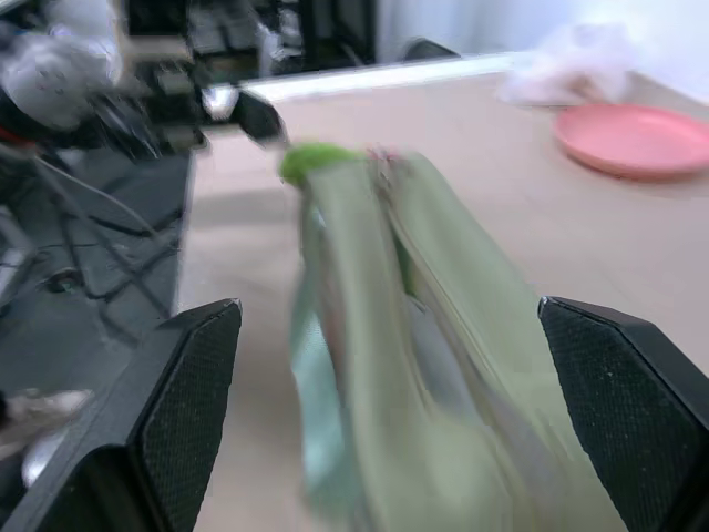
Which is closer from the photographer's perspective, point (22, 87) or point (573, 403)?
point (573, 403)

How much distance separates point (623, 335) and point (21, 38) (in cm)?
38.3

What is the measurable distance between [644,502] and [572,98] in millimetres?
740

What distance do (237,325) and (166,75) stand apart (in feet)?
0.814

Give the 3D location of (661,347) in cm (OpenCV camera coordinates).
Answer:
(5.2, 1.3, 7.3)

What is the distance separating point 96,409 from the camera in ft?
0.201

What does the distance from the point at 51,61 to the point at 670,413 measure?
36.7cm

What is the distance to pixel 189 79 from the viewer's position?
0.290m

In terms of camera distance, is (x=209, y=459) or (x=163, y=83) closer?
(x=209, y=459)

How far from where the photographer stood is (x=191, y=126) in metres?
0.298

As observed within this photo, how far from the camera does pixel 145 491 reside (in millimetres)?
60

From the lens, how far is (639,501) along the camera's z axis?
0.070 meters

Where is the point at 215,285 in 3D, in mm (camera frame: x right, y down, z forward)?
(-123, 16, 400)

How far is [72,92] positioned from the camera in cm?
29.9

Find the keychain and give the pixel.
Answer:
(316, 162)

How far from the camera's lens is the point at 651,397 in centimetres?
6.6

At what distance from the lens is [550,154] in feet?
1.811

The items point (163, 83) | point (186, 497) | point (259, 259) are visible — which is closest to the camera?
point (186, 497)
